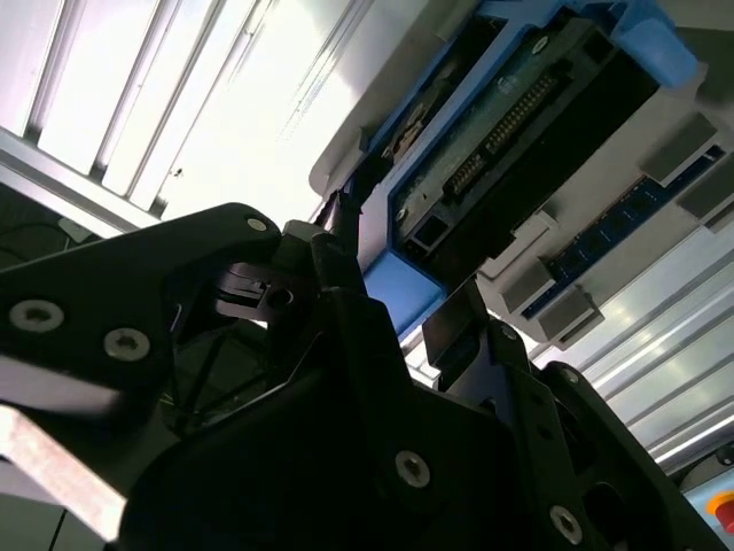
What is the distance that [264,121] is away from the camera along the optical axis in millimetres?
261

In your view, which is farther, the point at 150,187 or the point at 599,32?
the point at 150,187

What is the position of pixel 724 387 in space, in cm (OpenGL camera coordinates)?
(28.5, -9.0, -35.6)

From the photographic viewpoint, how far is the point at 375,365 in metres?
0.078

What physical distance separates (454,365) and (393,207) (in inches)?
2.05

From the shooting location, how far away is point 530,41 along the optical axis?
0.121m

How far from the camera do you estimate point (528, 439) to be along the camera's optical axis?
0.259 ft

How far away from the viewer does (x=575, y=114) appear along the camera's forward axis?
103 millimetres

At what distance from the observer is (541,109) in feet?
0.340

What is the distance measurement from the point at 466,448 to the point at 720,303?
33.1 centimetres

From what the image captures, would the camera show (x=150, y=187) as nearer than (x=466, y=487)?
No

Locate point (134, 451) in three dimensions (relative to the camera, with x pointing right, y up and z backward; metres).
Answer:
(-0.031, -0.024, -0.060)

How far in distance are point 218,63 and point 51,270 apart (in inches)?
8.33

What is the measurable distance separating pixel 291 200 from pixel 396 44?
10.8 centimetres

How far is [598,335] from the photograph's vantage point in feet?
1.096

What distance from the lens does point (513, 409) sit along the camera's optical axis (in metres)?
0.086

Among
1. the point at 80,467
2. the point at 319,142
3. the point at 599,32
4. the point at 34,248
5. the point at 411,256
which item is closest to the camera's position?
the point at 80,467

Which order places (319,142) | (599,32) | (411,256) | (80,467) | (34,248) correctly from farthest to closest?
(34,248)
(319,142)
(411,256)
(599,32)
(80,467)

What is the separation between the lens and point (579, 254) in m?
0.273

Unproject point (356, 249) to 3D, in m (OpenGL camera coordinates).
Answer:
(-0.002, 0.007, -0.129)

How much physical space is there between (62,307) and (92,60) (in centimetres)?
24.3

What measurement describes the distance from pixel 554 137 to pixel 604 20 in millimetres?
26

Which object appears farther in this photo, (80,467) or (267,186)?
(267,186)
